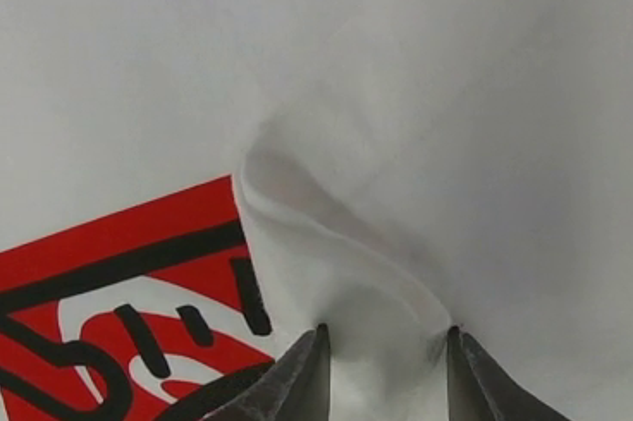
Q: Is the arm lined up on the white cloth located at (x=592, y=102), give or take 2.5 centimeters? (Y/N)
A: N
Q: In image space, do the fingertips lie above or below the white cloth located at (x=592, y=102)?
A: The fingertips appear below the white cloth located at (x=592, y=102) in the image.
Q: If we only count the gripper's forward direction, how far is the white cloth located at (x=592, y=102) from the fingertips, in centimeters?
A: That'd be 3.1 centimeters.
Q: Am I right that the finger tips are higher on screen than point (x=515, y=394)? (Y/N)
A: Y.
